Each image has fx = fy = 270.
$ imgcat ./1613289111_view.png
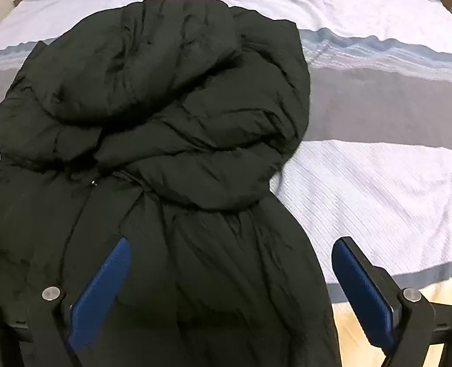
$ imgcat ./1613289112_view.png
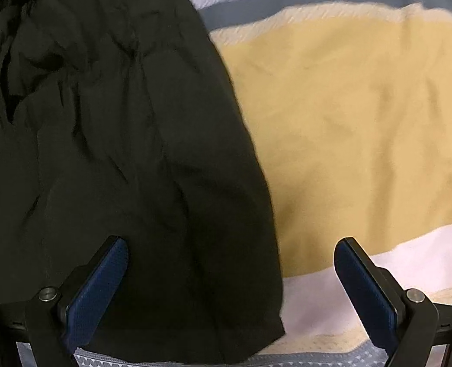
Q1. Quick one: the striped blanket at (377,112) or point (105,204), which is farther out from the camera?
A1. The striped blanket at (377,112)

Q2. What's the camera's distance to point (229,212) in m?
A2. 0.120 m

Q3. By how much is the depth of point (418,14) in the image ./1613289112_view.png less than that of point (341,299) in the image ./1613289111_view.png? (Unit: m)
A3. 0.114 m

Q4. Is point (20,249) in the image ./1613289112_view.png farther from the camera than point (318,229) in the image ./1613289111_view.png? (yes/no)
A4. No

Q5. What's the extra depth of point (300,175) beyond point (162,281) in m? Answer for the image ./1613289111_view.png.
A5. 0.085 m

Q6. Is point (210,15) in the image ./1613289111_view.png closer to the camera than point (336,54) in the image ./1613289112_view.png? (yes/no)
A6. No

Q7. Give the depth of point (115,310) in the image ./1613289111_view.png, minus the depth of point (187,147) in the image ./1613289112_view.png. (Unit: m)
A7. 0.098 m

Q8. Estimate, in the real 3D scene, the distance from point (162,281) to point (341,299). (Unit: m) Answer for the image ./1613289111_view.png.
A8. 0.189 m

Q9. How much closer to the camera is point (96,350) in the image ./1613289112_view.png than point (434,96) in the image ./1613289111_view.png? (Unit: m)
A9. 0.223 m

